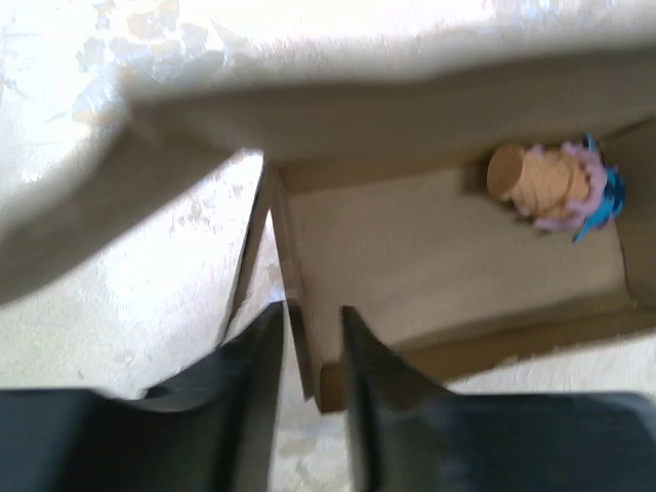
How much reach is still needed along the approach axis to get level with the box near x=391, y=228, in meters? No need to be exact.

approx. 0.07 m

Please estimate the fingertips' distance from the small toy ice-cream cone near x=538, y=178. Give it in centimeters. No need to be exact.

approx. 12 cm

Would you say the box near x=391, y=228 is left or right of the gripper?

right

